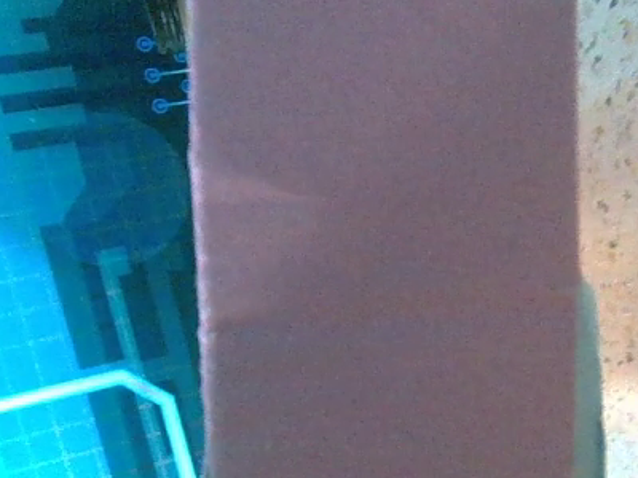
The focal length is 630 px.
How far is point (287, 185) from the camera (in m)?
0.044
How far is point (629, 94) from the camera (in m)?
0.148
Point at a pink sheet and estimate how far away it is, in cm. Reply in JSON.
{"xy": [383, 153], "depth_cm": 4.5}
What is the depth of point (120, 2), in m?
0.729
